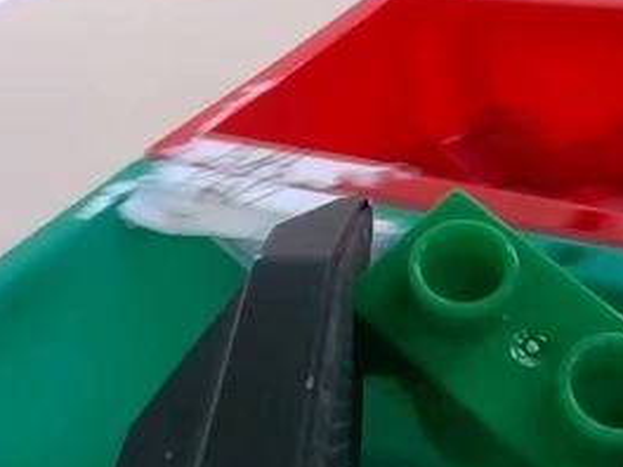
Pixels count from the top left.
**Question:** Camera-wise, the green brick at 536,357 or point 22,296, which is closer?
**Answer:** The green brick at 536,357 is closer to the camera.

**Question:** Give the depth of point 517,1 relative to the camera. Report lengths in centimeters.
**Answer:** About 28.7 cm from the camera.

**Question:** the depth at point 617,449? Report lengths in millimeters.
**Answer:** Looks like 73 mm.

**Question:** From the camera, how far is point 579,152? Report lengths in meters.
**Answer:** Around 0.293 m.

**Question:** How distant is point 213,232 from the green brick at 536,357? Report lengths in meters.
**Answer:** 0.151 m or so.

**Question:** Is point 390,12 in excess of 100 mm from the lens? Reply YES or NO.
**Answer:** YES.

